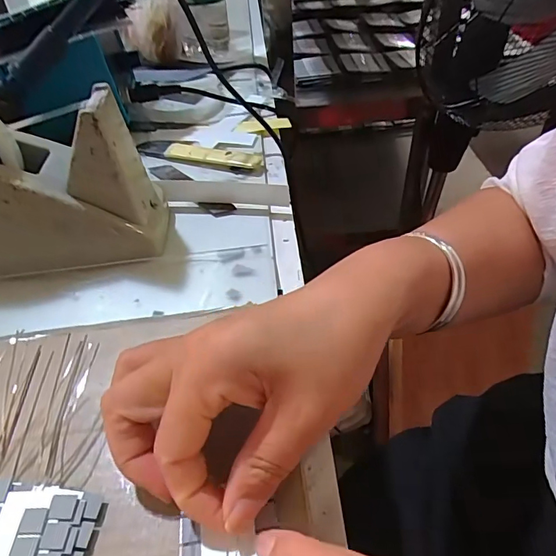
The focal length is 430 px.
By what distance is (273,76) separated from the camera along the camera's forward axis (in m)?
0.515

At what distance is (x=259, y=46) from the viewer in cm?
61.5

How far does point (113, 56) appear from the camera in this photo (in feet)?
1.421

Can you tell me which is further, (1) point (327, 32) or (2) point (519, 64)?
(1) point (327, 32)

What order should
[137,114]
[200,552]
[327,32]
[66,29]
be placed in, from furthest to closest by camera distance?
[327,32] → [137,114] → [66,29] → [200,552]

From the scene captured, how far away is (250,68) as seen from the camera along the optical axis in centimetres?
51.9

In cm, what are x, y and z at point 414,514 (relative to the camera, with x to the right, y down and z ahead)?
(10.5, 18.2, 33.3)

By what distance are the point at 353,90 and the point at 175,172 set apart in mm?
456

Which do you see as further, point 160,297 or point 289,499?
point 160,297

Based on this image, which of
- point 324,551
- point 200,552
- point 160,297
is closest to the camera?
point 324,551

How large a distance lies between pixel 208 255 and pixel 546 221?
0.212 meters

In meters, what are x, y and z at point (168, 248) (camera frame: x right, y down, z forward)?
(-0.078, -0.021, 0.307)

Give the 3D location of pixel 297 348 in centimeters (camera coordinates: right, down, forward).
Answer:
(0.7, 2.6, 16.2)

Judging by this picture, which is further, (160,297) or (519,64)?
(519,64)

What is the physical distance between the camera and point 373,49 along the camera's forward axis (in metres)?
0.779

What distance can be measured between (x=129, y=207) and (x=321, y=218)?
0.584 metres

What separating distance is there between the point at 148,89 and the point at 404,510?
0.439 meters

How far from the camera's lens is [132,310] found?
0.273 m

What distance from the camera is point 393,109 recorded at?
740 mm

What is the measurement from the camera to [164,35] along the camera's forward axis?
537 millimetres

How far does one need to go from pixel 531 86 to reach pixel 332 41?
0.397 m

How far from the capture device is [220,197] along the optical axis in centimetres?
34.6

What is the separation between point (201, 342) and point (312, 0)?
1.066 m
